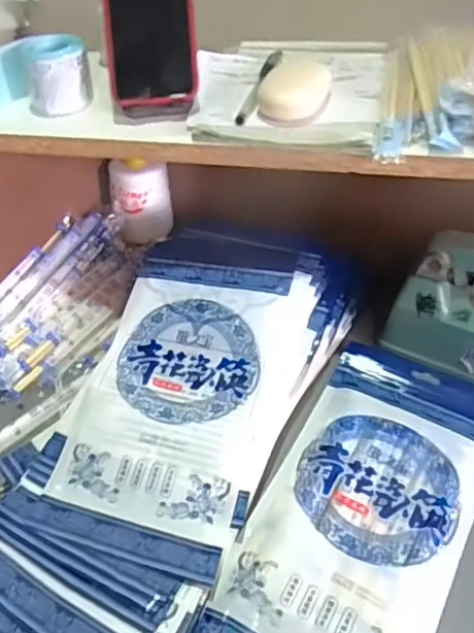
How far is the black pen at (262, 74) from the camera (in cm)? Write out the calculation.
Opposite edges: (278, 50), (238, 126)
Real span across the line of sight ≈ 8.1 cm
Span in pixels = √((278 − 238)² + (126 − 50)²) = 86 px
Focal length ≈ 590 px
Depth = focal length × real span ÷ span in pixels = 590 × 8.1 ÷ 86 = 55.6 cm
